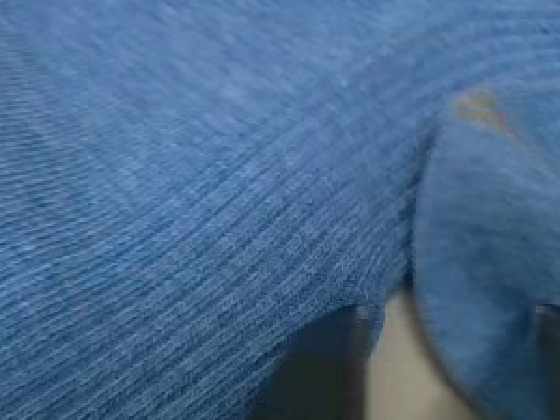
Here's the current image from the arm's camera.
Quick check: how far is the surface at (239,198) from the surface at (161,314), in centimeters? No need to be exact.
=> Roughly 2 centimetres in a straight line.
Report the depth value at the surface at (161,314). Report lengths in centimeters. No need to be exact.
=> Depth: 9 centimetres.
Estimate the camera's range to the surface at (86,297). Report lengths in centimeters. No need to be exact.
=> Roughly 9 centimetres.
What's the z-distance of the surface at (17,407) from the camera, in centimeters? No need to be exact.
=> 8 centimetres.
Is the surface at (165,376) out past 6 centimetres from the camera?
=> Yes.
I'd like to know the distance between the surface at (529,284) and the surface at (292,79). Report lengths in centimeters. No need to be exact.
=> My estimate is 5 centimetres.
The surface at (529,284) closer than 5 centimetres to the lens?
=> No.
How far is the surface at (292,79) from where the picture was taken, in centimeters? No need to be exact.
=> About 11 centimetres from the camera.
